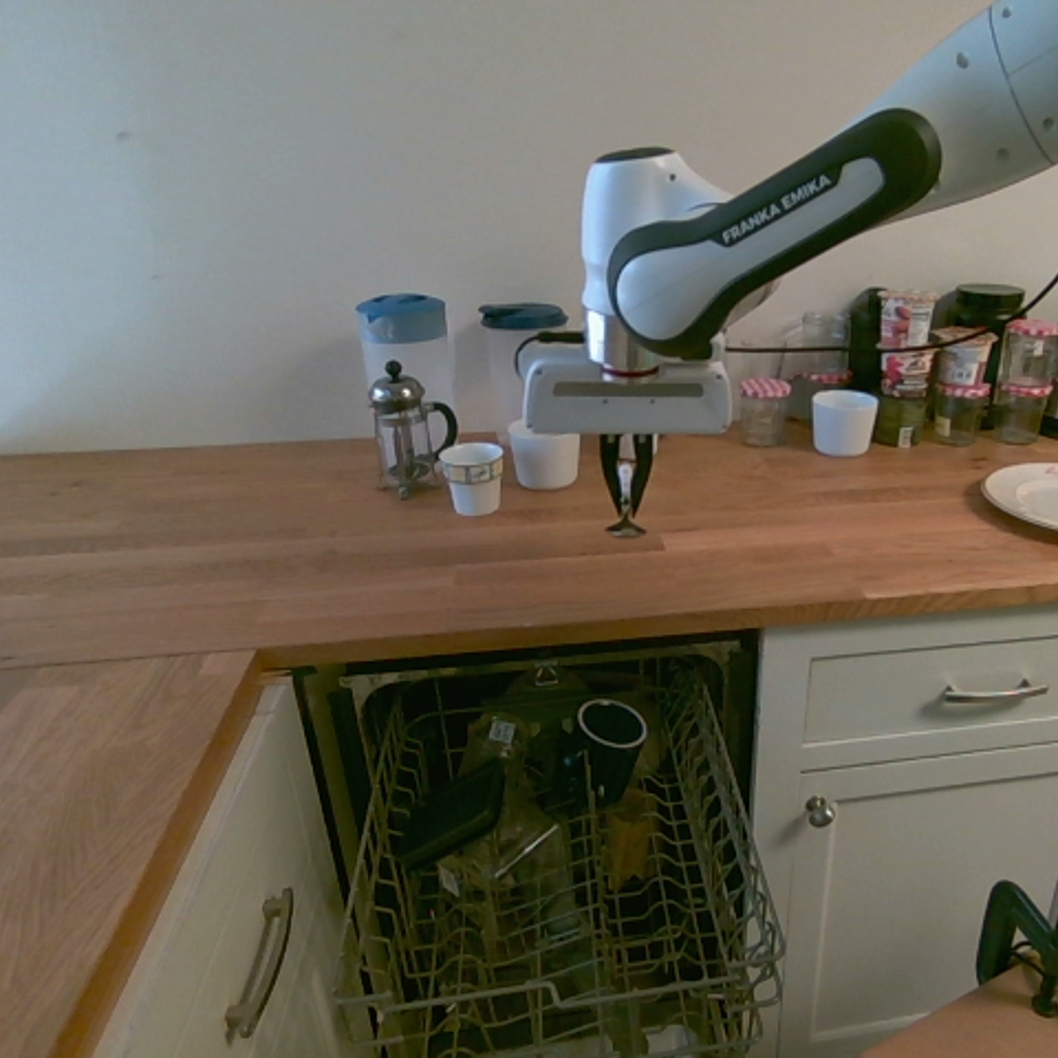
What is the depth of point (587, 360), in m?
0.827
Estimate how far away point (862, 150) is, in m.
0.566
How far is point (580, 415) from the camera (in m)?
0.855
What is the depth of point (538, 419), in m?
0.855
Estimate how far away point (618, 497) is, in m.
0.915
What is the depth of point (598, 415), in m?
0.856
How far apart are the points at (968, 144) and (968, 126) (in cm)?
1.0
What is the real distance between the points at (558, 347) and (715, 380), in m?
0.152
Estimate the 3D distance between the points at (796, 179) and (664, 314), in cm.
13.3
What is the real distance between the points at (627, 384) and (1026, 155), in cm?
39.8
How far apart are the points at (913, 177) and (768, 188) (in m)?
0.096
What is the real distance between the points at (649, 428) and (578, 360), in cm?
9.9
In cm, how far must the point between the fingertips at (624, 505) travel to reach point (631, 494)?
2.4
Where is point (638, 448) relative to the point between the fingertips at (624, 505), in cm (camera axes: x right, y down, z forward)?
1.5, -5.7, -4.8
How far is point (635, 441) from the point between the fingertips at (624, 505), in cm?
8.3
